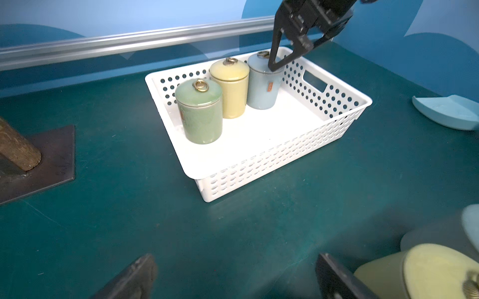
narrower than 0.098 meters, the green canister at (x=199, y=111)? Return a boolean. -> true
Would you say the yellow canister at (x=229, y=88) or the green canister at (x=199, y=111) is farther from the camera? -> yellow canister
Can you estimate how far the basket at (x=272, y=160) is from the green canister at (x=199, y=111), in metres? -> 0.134
